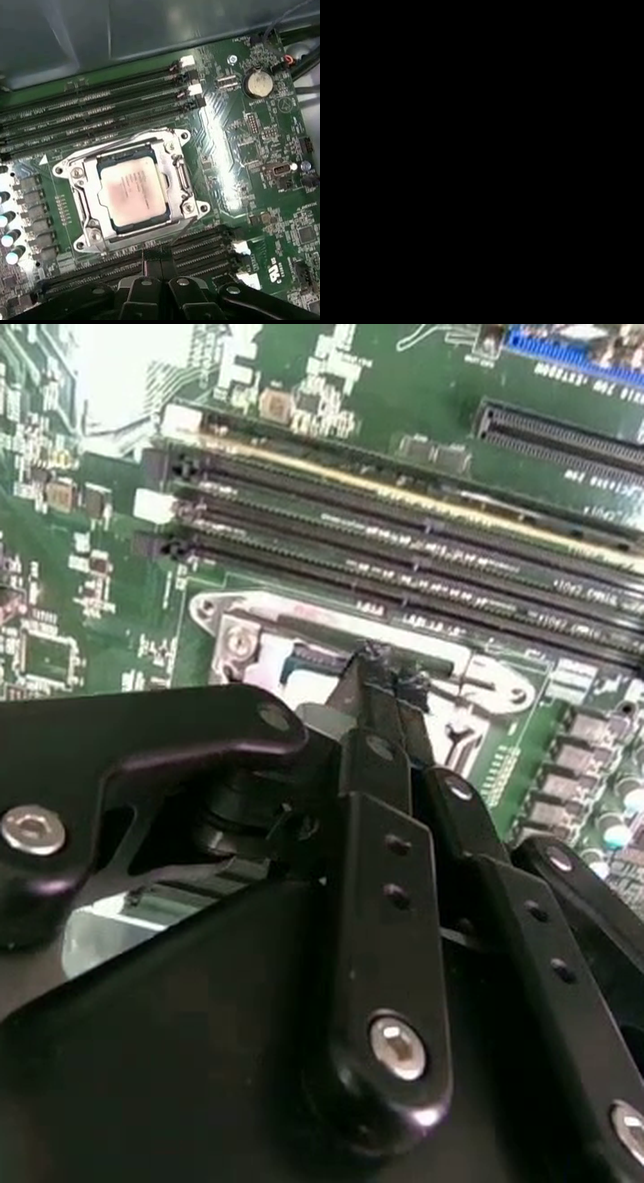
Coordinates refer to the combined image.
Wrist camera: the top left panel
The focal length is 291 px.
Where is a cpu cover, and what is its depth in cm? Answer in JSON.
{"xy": [174, 180], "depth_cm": 20.8}
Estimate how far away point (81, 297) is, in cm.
9.6
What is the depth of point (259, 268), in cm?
22.0
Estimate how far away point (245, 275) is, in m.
0.200
